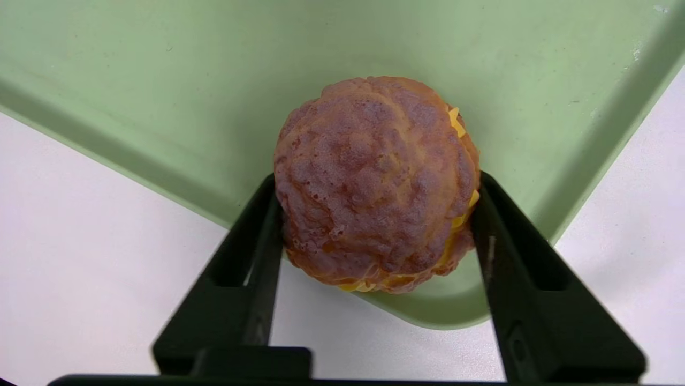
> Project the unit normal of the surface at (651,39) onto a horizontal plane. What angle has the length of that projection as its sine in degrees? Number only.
3
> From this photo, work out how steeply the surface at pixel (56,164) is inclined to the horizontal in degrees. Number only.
0
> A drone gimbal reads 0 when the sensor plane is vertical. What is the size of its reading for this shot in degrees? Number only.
78
